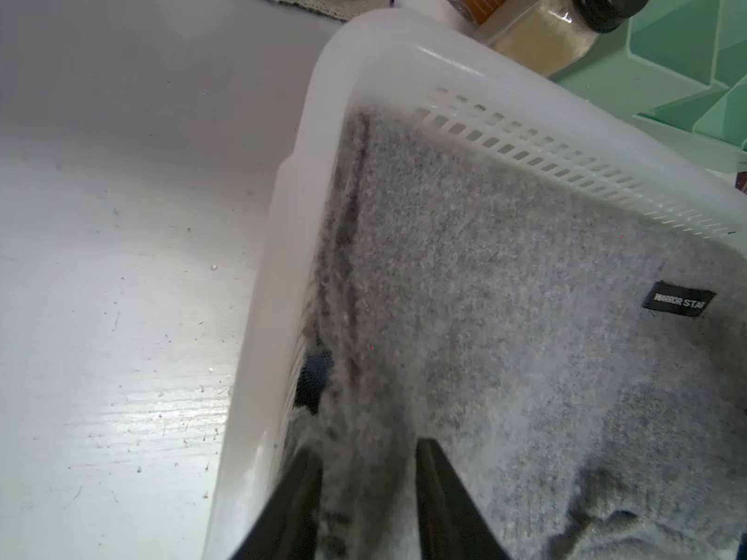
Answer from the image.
gripper lateral delta to the grey fuzzy cloth at x=511, y=362 = right: 6.1 cm
the black label at x=670, y=298 ahead of fingertips along the gripper's pointing direction = 9.4 cm
side shift to align with the black label at x=670, y=298 = right: 17.4 cm
the grey fuzzy cloth at x=511, y=362 camera distance = 13.7 cm
